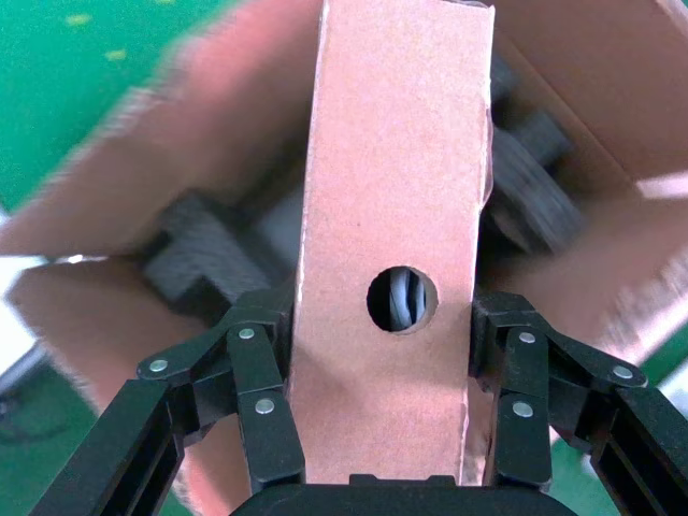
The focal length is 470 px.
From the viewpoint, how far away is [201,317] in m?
0.461

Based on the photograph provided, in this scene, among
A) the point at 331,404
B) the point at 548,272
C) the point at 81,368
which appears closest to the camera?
the point at 331,404

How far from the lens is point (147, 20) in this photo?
0.516m

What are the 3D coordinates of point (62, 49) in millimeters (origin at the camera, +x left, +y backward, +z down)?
(310, -520, -230)

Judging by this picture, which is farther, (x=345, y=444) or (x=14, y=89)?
(x=14, y=89)

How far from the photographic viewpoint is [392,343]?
0.133 metres

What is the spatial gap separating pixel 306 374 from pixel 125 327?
269 millimetres

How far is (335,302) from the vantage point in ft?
0.433

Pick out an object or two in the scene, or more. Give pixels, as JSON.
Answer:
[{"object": "carton", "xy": [645, 96]}]

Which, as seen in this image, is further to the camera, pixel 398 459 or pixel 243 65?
pixel 243 65

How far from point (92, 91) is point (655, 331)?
575 mm

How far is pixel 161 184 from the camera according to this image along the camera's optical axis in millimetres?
381

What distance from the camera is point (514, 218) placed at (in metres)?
0.452

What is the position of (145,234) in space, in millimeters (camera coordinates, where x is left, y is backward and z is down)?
(180, -429, -21)

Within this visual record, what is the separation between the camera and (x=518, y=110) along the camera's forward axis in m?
0.454

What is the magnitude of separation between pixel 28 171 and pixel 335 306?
542 millimetres

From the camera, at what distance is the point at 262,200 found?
531 mm

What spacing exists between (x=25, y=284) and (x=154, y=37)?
34.0 cm
